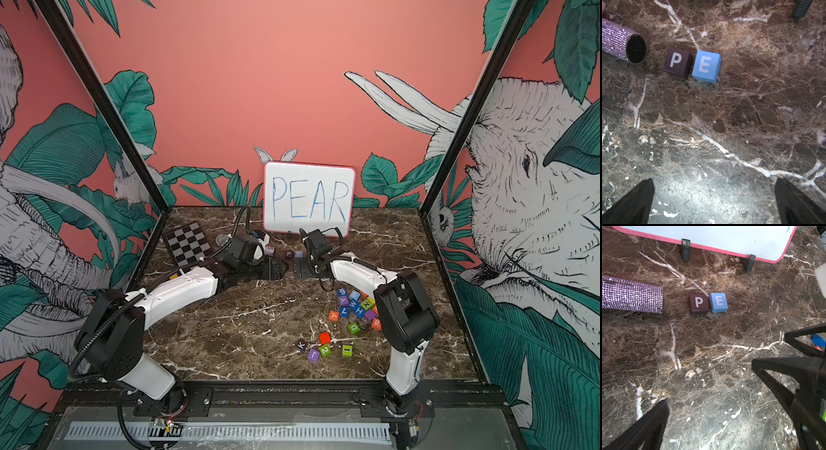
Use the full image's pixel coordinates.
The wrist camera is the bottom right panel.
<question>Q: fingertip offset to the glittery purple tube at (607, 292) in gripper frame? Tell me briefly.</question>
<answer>Shift 0.142 metres to the left, 0.063 metres up and 0.089 metres forward.</answer>
